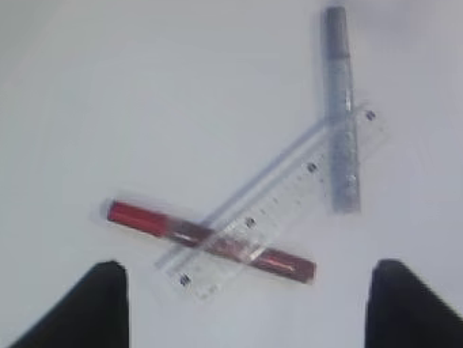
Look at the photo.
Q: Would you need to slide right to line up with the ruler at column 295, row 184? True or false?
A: true
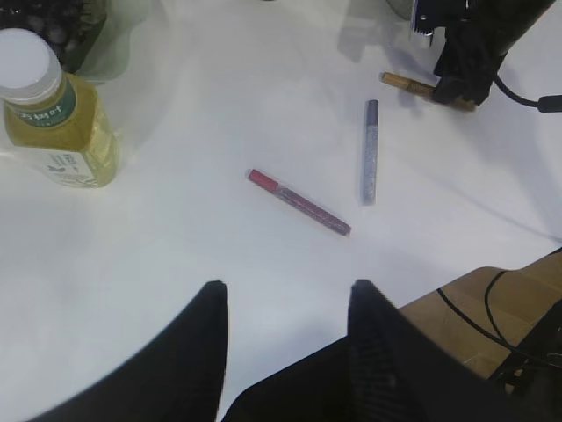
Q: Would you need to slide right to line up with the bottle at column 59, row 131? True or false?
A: false
